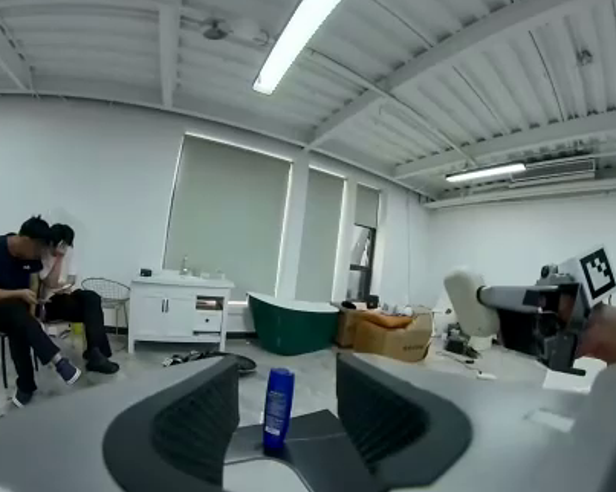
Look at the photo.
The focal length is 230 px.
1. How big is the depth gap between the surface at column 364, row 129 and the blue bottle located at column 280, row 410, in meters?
2.54 m.
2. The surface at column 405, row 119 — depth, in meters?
2.60 m.
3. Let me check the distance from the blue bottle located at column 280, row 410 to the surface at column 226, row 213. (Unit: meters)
2.86 m.
